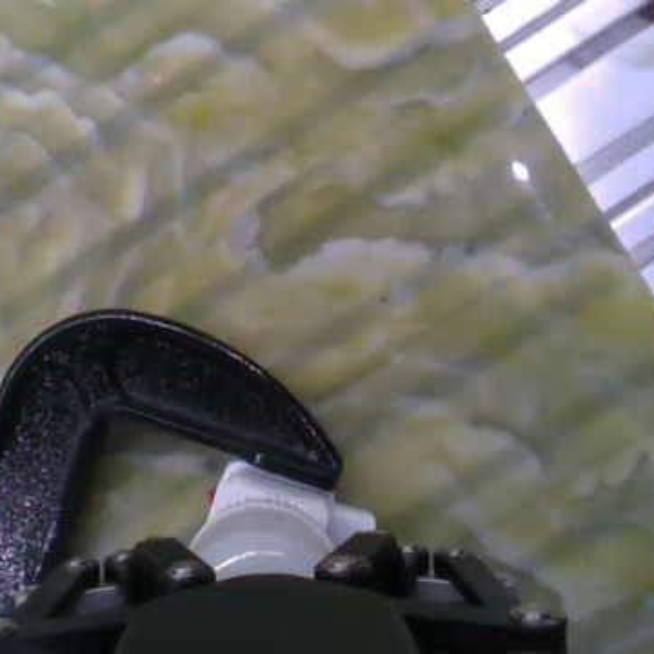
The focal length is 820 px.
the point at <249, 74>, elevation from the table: 0 mm
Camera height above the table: 334 mm
